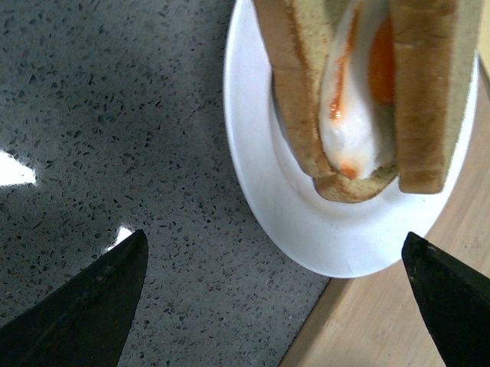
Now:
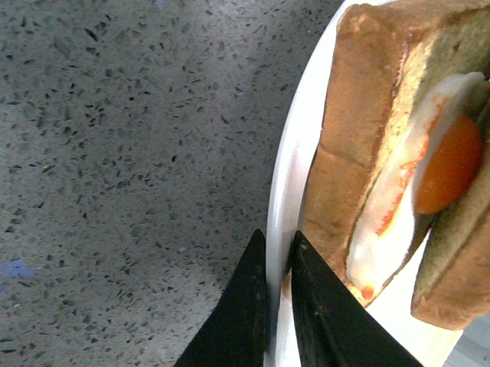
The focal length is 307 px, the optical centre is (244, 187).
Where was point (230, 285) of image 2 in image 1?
on the gripper
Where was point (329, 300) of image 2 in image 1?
on the gripper
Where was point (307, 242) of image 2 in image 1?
on the gripper
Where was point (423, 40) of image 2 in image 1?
out of view
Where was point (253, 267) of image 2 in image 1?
on the gripper
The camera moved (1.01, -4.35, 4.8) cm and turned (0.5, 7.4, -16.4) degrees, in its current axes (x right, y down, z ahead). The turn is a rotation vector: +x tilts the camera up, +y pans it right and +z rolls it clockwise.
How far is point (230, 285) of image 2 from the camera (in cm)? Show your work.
In image 1: it moves with the camera, so can't triangulate
Depth ≈ 7.2 cm
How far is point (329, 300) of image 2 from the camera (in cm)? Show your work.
In image 1: it moves with the camera, so can't triangulate
Depth ≈ 6.7 cm
